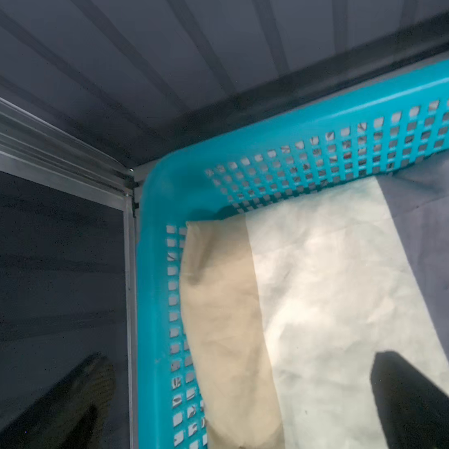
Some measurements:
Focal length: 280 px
How far forward until the jaws are level with the pillowcase located at <306, 288>? Reply in plain English. -> Approximately 3.9 inches.
What's the horizontal offset of the pillowcase located at <306, 288> from the tool tip in this view? Reply in plain English. -> Maybe 2.0 inches to the right.
